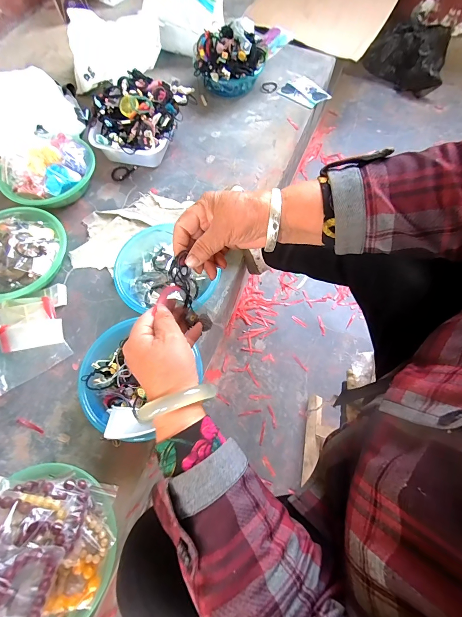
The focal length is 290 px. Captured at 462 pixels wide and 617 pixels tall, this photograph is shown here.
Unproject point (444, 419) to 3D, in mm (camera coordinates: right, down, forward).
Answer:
(137, 71, 186)

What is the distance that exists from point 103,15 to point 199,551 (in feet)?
6.226

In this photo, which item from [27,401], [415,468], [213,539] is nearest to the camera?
[415,468]

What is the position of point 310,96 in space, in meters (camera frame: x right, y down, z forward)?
(0.265, -0.705, 0.967)

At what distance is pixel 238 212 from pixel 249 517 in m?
0.267

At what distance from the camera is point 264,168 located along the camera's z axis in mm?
849

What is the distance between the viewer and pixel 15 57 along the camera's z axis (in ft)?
3.638

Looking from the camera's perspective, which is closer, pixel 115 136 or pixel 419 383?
pixel 419 383

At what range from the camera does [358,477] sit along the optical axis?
0.763ft

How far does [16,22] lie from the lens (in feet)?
3.821

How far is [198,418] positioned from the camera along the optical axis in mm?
250

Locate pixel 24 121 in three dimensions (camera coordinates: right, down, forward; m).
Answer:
(-0.605, -0.546, 0.852)

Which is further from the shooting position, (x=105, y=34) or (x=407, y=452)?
(x=105, y=34)

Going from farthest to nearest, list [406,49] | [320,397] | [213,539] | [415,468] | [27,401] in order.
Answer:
[406,49]
[320,397]
[27,401]
[213,539]
[415,468]

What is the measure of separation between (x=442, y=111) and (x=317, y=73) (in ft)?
2.099

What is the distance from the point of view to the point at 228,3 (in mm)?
1210

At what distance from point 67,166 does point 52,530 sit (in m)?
0.756

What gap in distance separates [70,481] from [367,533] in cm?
45.7

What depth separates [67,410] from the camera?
58.7 cm

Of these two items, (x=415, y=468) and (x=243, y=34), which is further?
(x=243, y=34)

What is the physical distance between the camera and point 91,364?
0.551 m

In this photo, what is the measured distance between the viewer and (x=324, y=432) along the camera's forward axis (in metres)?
0.713

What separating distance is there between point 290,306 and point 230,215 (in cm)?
62.3
